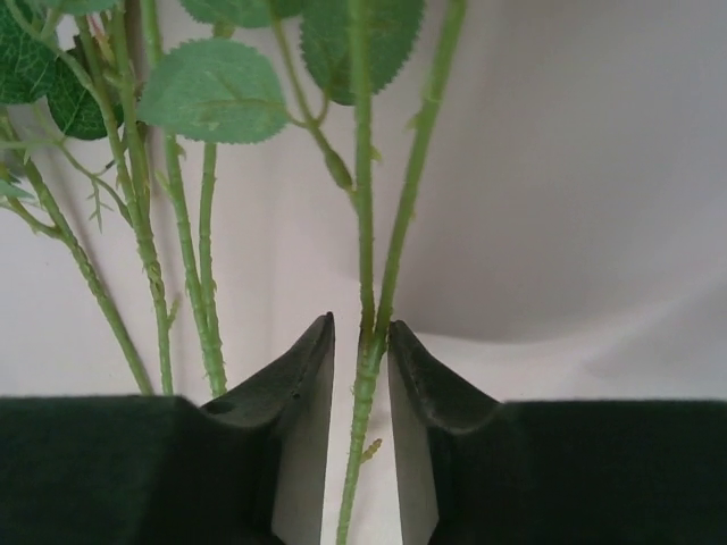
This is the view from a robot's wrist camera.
Depth reading at the green stem at pixel column 366, row 227? No need to be exact. -> The green stem at pixel column 366, row 227 sits 0.15 m from the camera.
What depth would a depth sensor at the camera report for the spot at pixel column 18, row 352? No need to be exact. -> In this image, the depth of the spot at pixel column 18, row 352 is roughly 0.30 m.
Depth-wise, the spot at pixel column 235, row 276 or the spot at pixel column 118, row 310: which comes first? -> Between the spot at pixel column 235, row 276 and the spot at pixel column 118, row 310, the one more in the foreground is the spot at pixel column 235, row 276.
Which is nearer to the camera, would you say: the spot at pixel column 94, row 148 or the spot at pixel column 707, row 84? -> Out of the spot at pixel column 94, row 148 and the spot at pixel column 707, row 84, closest to the camera is the spot at pixel column 707, row 84.
hey which is further back, the spot at pixel column 349, row 158 or the spot at pixel column 183, row 173 -> Checking the spot at pixel column 349, row 158 against the spot at pixel column 183, row 173, the farther from the camera turns out to be the spot at pixel column 183, row 173.
